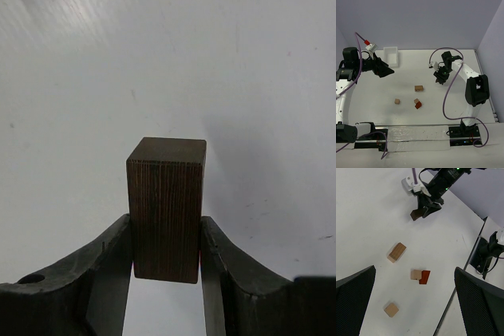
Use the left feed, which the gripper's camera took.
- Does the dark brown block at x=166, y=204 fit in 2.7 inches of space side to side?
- yep
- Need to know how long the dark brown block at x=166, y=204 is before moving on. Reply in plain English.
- The span of the dark brown block at x=166, y=204 along its longest direction is 6.5 centimeters.
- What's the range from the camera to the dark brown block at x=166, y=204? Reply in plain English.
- Measured from the camera, the dark brown block at x=166, y=204 is 12.4 centimeters away.
